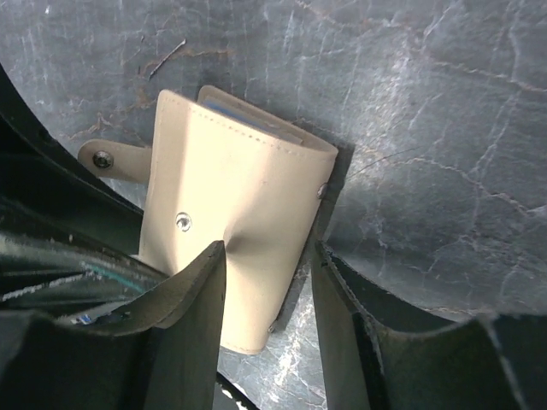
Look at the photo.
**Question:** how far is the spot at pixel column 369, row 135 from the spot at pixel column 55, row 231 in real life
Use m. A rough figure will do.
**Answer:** 0.12m

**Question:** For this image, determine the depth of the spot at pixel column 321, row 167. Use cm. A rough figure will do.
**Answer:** 13cm

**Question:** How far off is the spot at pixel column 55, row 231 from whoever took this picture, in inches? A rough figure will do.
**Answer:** 6in

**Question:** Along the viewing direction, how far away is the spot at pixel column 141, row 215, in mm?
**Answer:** 183mm

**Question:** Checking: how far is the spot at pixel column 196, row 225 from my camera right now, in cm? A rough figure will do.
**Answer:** 16cm

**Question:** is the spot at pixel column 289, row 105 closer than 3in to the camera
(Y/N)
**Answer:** N

